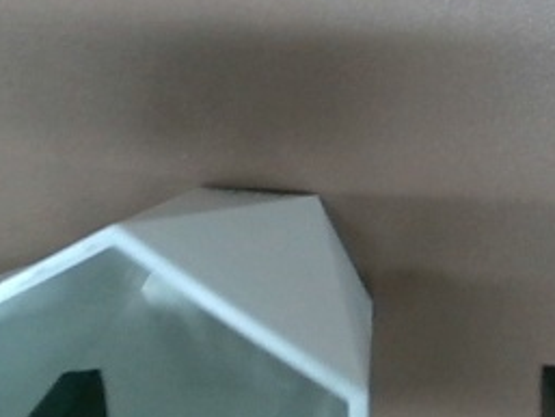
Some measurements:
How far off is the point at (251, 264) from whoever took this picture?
0.153 meters
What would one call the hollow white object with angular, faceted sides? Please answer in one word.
Container
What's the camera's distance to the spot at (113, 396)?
0.212 meters
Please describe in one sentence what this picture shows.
The picture shows a close view of part of a white, angular, faceted object with an open, hollow interior against a plain brownish surface, with small dark shapes at the lower edges of the frame.
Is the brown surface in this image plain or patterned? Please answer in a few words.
Plain, with no printed pattern.
